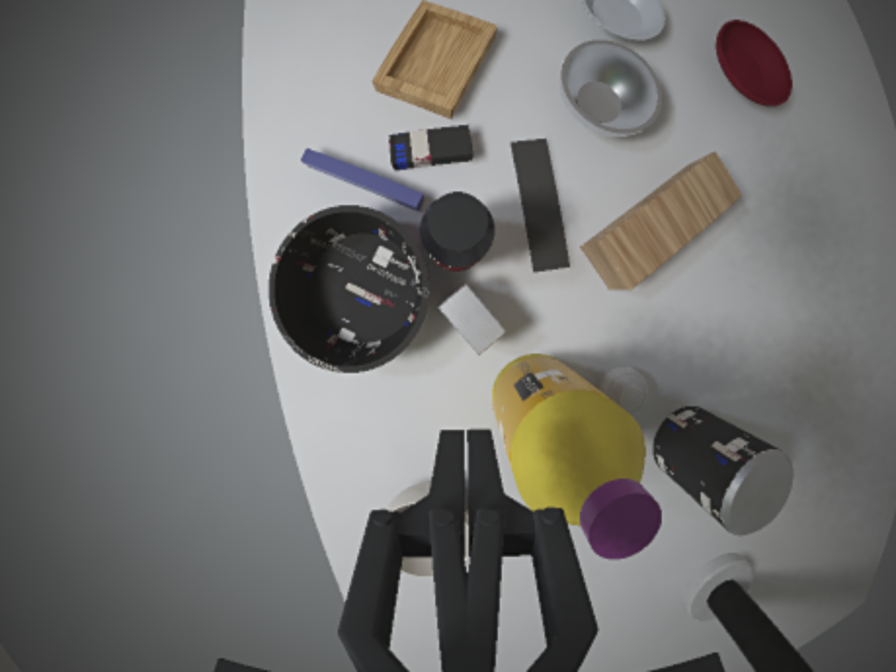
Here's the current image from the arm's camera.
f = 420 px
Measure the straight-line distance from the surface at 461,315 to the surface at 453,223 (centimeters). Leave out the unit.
8
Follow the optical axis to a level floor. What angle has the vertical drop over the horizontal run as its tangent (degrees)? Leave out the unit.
83
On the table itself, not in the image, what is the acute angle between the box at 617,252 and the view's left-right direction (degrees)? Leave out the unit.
37
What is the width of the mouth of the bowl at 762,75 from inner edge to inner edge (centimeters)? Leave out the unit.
9
